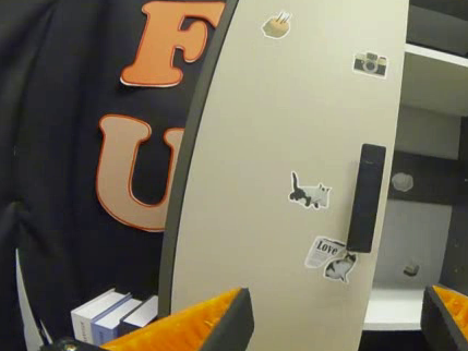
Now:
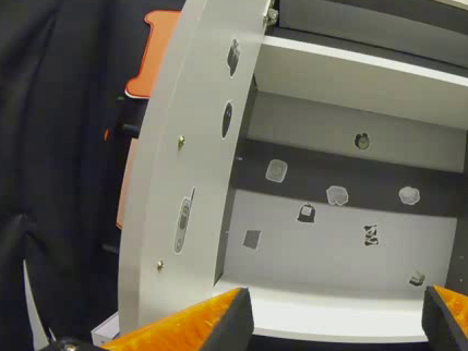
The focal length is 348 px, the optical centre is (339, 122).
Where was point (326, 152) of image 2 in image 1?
hidden
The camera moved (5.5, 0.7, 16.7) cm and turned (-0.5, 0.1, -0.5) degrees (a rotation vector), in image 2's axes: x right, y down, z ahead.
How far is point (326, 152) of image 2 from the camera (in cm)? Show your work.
Same point in image 1: hidden, so can't triangulate
Estimated depth ≈ 76.7 cm
